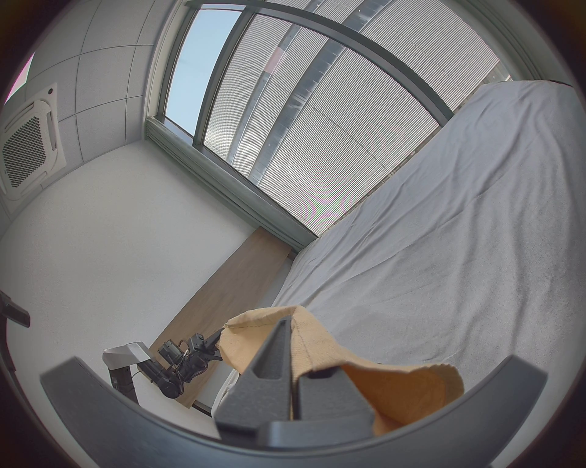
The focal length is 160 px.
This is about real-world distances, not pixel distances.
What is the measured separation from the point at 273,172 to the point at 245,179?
34.0 centimetres

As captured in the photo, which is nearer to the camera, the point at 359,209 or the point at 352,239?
the point at 352,239

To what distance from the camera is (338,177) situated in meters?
1.152

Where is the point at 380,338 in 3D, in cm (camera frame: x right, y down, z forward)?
(19.2, 22.9, 28.0)

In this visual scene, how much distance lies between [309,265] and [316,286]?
0.315 meters

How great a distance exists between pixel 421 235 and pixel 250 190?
51.98 inches

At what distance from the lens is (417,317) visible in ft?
0.779

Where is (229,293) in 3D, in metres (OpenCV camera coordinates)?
(-0.457, 0.431, 1.057)

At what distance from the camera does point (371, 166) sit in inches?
39.84

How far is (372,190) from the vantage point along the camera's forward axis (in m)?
1.097

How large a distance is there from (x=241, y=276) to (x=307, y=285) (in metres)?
0.592

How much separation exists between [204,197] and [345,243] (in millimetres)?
1433

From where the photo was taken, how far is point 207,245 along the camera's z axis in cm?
123.0

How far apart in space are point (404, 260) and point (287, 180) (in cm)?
116.3

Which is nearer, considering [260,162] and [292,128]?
[292,128]

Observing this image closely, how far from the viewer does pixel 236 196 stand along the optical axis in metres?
1.412

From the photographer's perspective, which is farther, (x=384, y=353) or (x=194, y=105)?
(x=194, y=105)

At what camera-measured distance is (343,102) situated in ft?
2.770

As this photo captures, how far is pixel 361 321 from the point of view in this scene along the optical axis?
36.2 cm

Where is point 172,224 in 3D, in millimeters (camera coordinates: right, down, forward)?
(-1028, -85, 1152)

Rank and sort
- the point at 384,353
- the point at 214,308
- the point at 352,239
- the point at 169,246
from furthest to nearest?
the point at 169,246, the point at 214,308, the point at 352,239, the point at 384,353

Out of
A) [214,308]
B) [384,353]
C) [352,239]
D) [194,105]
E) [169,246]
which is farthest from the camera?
[194,105]

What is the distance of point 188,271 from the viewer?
3.376ft
